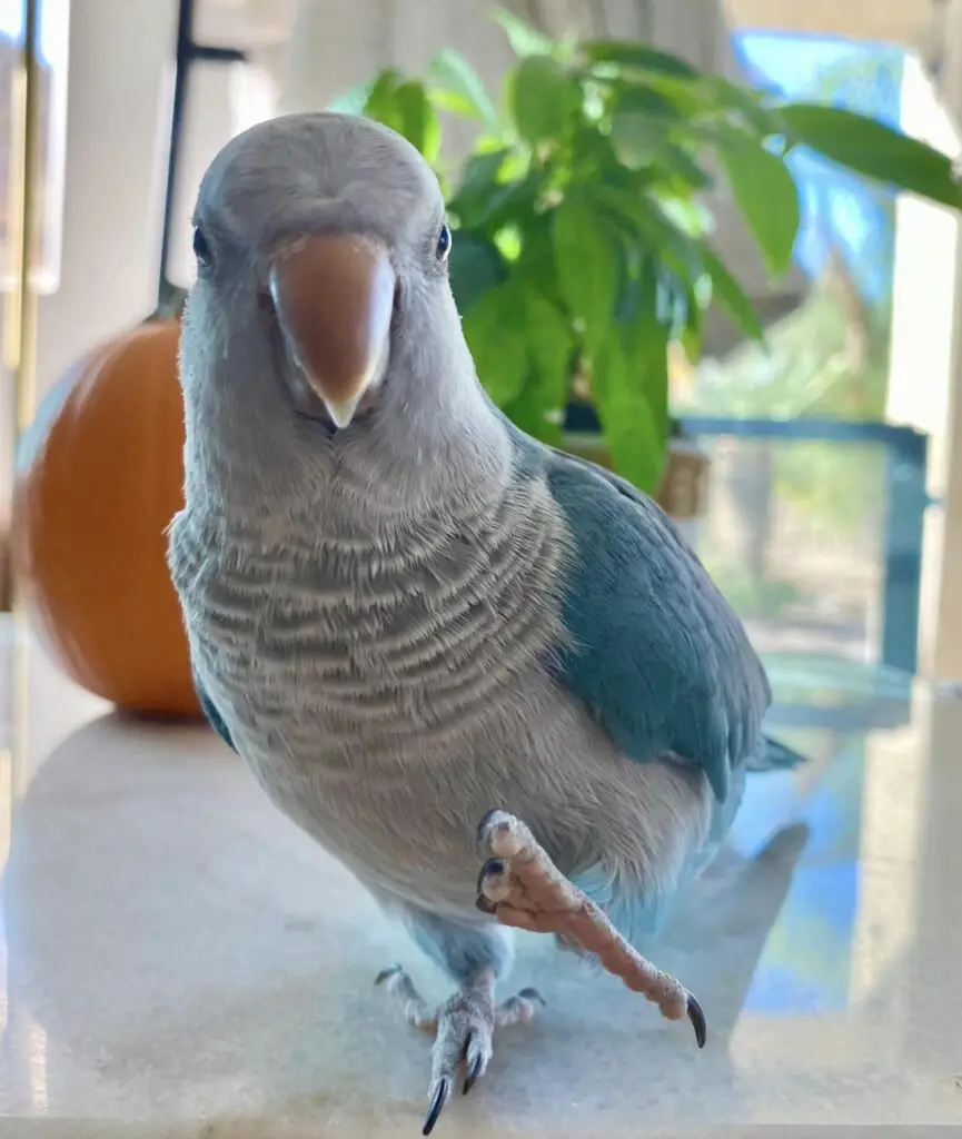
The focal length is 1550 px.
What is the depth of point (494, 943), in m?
0.357
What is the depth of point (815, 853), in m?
0.465
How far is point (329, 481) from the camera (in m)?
0.290
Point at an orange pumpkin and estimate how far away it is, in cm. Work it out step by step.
Location: (109, 522)
Edge pixels: (106, 344), (116, 703)
Span in the image = sqrt((116 - 106)^2 + (703 - 344)^2) = 359 px
True span: about 12.5 cm
Depth = focal length * true span / span in the image = 1550 * 12.5 / 359 = 54.0 cm
